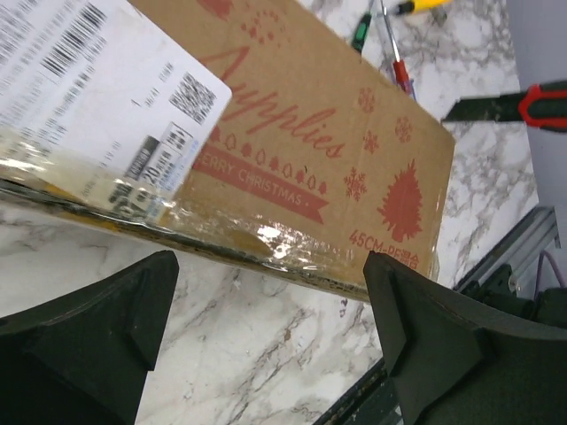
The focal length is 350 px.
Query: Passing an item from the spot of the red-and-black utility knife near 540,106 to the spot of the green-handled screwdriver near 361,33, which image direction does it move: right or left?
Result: left
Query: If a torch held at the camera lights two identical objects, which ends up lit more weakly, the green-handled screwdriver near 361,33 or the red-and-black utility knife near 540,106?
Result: the green-handled screwdriver
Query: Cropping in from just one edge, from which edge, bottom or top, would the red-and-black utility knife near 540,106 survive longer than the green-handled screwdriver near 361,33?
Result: top
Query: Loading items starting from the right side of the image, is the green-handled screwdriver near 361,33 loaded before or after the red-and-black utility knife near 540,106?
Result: after
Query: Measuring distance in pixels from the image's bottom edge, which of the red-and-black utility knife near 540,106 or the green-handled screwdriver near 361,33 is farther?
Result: the green-handled screwdriver
